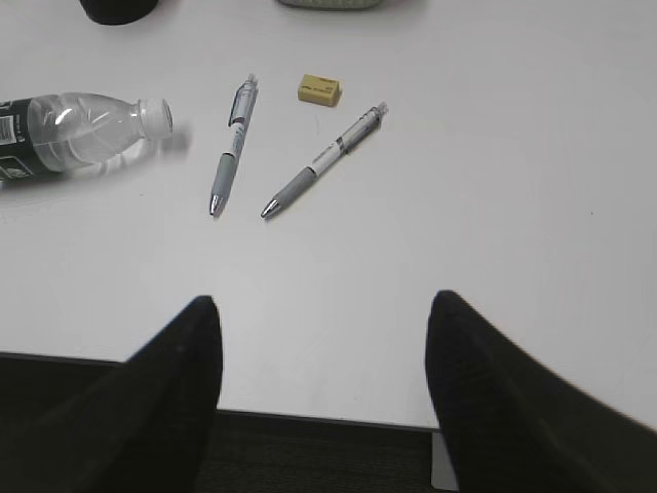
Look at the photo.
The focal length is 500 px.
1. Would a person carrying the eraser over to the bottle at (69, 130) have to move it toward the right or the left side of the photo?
Left
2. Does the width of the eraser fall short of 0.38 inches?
No
